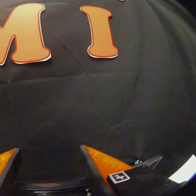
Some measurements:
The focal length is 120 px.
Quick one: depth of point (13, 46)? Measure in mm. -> Close to 333 millimetres.
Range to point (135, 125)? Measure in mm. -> The camera is 758 millimetres from point (135, 125).
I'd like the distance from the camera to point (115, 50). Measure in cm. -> Around 53.0 centimetres.
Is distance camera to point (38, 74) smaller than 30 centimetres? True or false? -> False
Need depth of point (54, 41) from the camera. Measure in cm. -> Around 40.1 centimetres.
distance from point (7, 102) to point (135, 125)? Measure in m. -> Just about 0.747 metres.
